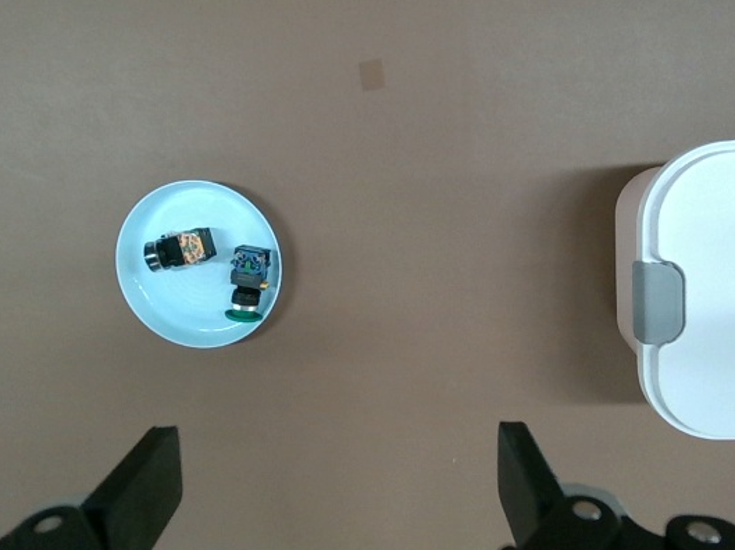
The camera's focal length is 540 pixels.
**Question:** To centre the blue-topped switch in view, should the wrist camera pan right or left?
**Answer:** left

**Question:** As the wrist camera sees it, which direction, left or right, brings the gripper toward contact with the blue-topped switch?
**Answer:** left

